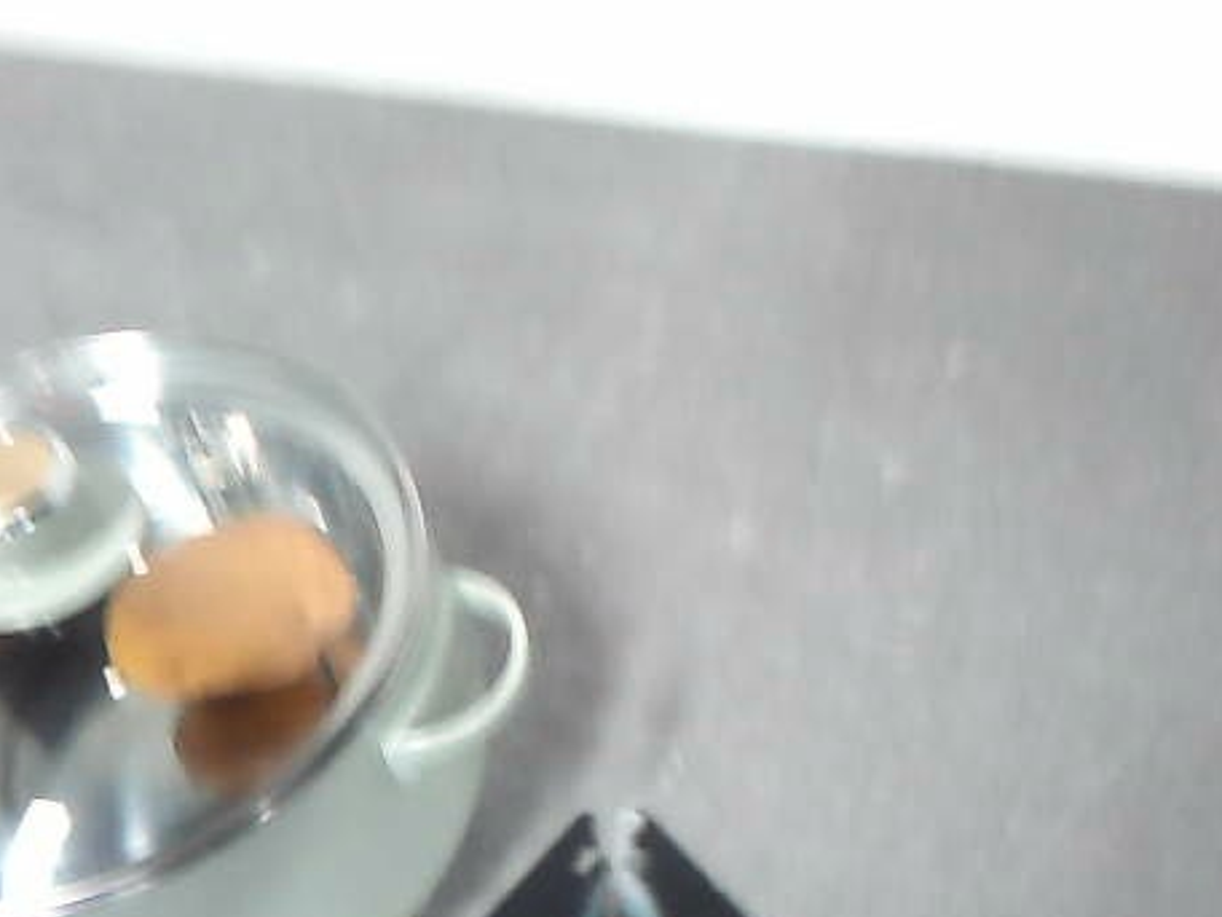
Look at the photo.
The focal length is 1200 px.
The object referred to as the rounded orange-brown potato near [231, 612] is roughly 3.6 inches long.
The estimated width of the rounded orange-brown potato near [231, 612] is 2.4 inches.
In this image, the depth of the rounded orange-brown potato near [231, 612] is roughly 17.3 inches.
